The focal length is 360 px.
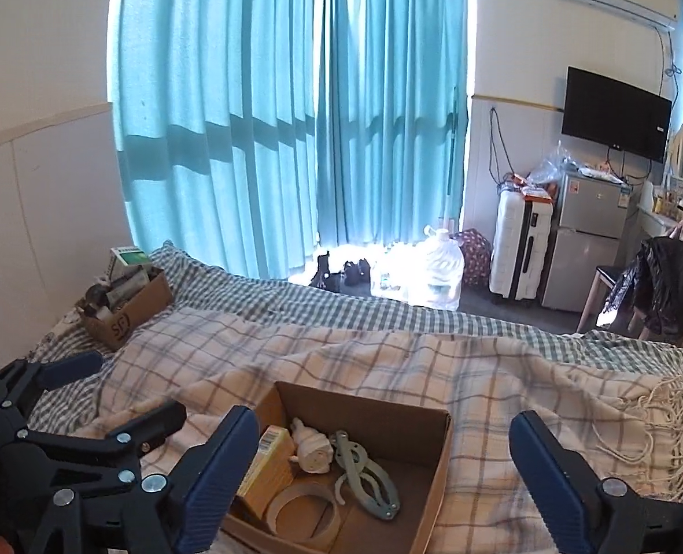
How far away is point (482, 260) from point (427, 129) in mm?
911

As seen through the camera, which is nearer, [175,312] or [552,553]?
[552,553]

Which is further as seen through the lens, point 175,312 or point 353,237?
point 353,237

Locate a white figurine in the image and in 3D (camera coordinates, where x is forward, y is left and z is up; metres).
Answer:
(313, 449), at (0.383, 0.037, -0.199)

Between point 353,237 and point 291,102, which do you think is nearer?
point 291,102

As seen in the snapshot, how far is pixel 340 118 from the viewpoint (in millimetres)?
2184

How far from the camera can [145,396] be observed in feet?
1.52

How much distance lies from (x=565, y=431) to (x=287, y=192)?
179.1cm

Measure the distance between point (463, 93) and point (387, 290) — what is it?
132.5 centimetres

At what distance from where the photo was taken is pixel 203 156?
1.22m

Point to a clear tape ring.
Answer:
[305, 513]

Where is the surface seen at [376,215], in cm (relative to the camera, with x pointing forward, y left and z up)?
(243.5, -23.3, 42.8)

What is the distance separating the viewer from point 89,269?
79.0 cm

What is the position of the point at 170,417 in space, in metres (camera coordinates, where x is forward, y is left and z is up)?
(0.162, 0.092, -0.070)

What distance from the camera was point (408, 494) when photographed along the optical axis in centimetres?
35.8

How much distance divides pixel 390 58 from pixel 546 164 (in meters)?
1.15

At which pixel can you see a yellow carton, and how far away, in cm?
(268,466), 34.7 cm

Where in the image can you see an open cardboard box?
(432,480)

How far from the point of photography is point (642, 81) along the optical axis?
4.319 feet

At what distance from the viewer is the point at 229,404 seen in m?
0.48

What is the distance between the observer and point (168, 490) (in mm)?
67
